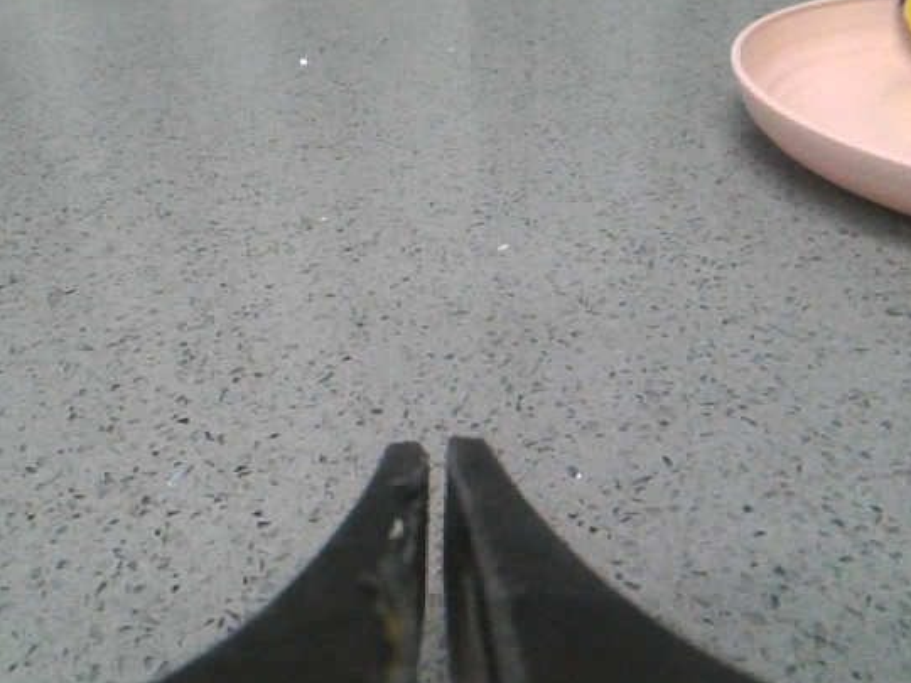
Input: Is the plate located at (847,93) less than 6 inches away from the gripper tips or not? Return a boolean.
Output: false
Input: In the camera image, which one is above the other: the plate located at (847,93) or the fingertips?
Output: the plate located at (847,93)
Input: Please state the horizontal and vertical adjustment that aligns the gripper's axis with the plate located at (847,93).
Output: right: 6.7 inches, up: 1.3 inches
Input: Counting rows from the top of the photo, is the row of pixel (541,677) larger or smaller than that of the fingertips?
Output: larger
